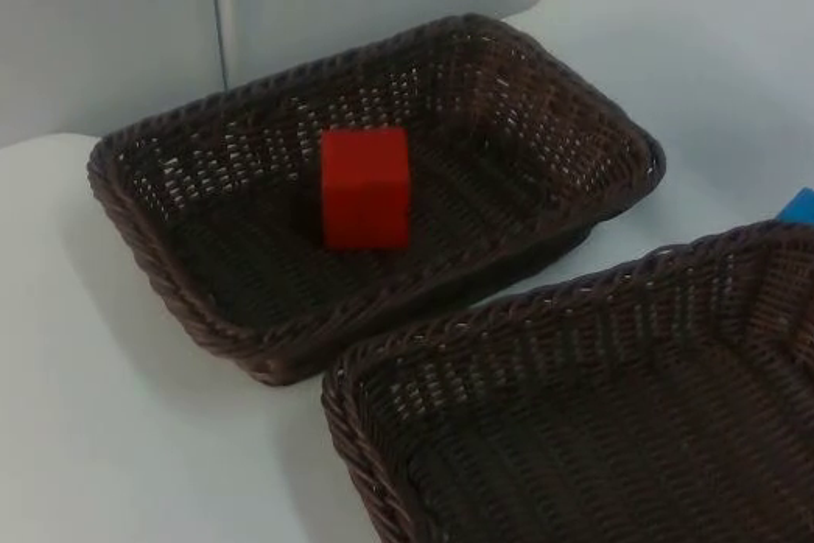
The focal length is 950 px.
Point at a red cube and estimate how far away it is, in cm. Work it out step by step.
Location: (364, 189)
Edges: (365, 129), (365, 248)
Size in pixels = 248 − 129 = 119 px
Physical size ≈ 6.7 cm
Depth = focal length × physical size ÷ size in pixels = 950 × 6.7 ÷ 119 = 53.5 cm
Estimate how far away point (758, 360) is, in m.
0.52
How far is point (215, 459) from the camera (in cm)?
49.9
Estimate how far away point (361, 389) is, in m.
0.46
